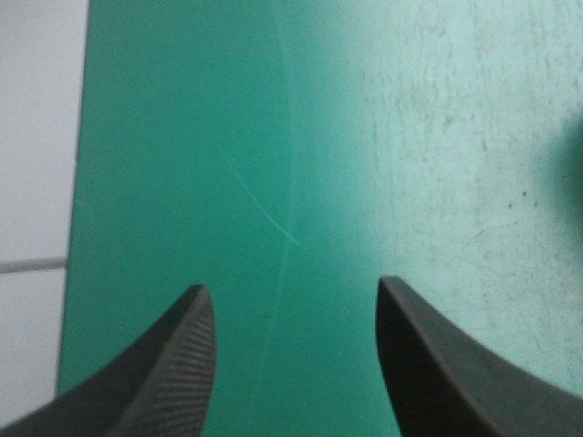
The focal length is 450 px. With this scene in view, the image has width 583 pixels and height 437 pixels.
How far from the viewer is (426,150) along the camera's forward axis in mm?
350

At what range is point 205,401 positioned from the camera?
0.346 ft

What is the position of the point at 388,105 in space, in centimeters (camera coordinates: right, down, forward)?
(8.1, -7.3, 36.3)

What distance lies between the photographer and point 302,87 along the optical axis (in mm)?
380

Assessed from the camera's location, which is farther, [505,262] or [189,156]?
[189,156]

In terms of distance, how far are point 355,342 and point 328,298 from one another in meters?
0.037

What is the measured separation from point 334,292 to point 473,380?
0.276m

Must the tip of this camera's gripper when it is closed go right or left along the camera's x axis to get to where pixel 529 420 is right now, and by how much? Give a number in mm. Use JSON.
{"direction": "right", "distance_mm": 29}

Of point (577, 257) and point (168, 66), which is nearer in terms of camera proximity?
point (577, 257)

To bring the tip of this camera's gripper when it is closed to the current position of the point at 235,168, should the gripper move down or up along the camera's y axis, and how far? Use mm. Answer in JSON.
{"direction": "up", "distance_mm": 54}

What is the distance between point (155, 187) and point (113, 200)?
39 mm

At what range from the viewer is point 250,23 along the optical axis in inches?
15.82

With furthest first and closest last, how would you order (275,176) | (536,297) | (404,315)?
(275,176) > (536,297) > (404,315)

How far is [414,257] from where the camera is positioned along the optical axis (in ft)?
1.105

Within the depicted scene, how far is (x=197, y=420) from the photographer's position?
101 millimetres

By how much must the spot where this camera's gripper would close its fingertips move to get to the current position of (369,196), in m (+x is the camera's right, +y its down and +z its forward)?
(0.062, -0.032, 0.231)

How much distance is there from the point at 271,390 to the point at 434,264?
6.02 inches

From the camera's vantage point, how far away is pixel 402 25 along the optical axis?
375 mm

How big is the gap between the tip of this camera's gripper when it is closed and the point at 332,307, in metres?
0.229

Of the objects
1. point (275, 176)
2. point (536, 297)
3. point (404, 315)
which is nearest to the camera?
point (404, 315)

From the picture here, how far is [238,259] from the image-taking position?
36.0 centimetres

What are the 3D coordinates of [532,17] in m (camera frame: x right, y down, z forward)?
(0.191, -0.140, 0.356)

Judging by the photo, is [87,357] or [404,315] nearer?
[404,315]

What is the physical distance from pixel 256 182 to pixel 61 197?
19.1 centimetres

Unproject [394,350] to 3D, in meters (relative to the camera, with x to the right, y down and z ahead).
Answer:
(0.024, 0.035, 0.101)

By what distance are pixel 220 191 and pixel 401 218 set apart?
0.147 meters

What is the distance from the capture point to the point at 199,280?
0.363 m
